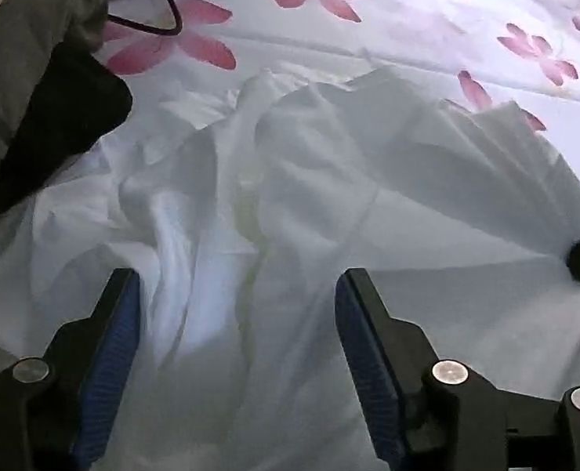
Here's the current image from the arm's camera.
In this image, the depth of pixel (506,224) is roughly eighteen centimetres.
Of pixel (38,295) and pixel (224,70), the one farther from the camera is pixel (224,70).
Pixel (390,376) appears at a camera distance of eight centimetres.
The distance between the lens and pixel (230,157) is seventeen centimetres.
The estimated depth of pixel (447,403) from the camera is eight centimetres.
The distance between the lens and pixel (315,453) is thirteen centimetres.
